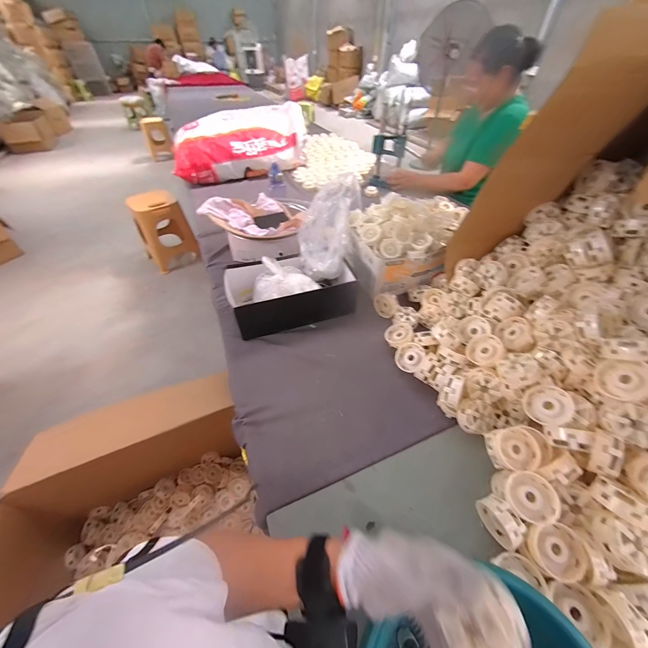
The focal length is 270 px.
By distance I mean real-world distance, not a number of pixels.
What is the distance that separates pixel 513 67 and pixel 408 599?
1.725 metres

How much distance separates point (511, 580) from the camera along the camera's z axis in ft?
1.142

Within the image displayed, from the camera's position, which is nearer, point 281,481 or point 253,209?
point 281,481

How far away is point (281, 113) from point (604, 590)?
1944 mm

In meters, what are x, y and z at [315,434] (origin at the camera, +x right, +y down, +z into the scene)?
(-0.017, 0.221, 0.546)

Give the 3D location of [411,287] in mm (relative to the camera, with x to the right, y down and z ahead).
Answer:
(261, -109, 824)

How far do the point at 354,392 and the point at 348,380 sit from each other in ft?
0.104

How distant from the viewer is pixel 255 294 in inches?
28.66

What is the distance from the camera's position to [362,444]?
543 millimetres

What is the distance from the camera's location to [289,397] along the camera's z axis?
0.599 metres

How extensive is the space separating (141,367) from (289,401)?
1470 mm

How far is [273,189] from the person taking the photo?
1.084 m

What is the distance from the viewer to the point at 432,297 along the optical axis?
756 millimetres

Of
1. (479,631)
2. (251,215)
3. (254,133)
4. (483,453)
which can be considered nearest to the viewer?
(479,631)

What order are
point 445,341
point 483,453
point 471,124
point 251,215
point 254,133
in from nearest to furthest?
point 483,453 < point 445,341 < point 251,215 < point 471,124 < point 254,133

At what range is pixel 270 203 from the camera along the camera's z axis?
99.4 cm

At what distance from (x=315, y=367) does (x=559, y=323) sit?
493 mm

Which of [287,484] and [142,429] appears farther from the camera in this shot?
[142,429]

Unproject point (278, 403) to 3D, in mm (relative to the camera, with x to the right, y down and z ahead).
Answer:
(-97, 170, 588)

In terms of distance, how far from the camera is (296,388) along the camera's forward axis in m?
0.616

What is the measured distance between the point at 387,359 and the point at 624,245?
1.783 feet

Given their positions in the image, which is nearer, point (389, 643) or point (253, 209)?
point (389, 643)

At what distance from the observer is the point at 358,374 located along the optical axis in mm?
647
